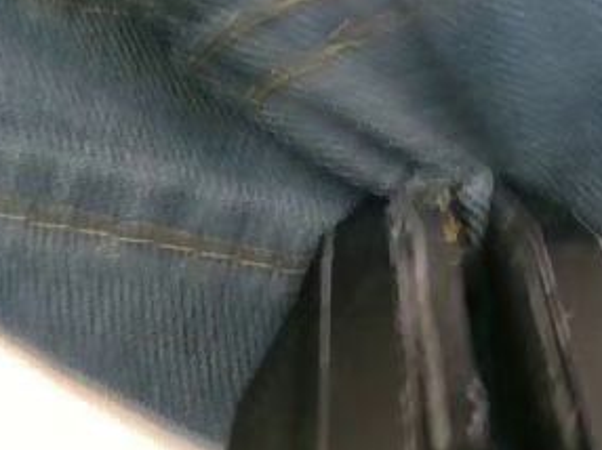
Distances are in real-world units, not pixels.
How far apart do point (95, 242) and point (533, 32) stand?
2.02 inches

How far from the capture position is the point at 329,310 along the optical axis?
7.0cm

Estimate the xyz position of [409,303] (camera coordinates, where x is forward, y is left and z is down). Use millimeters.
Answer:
(69, -9, 6)

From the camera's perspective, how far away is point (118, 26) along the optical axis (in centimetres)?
9.2

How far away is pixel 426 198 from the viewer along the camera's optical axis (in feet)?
0.275

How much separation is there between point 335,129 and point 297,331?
25 mm

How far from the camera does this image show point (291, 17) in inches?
3.33

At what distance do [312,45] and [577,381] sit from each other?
4.4 centimetres

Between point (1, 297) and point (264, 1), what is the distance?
0.041m

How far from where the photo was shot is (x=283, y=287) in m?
0.090

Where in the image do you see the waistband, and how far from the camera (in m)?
[413,80], 0.086 m

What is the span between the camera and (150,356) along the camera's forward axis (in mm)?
90

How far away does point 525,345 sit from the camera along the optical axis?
0.067 metres

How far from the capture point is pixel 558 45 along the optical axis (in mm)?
83

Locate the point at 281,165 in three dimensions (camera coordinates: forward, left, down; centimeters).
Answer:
(9.0, 0.2, -0.7)
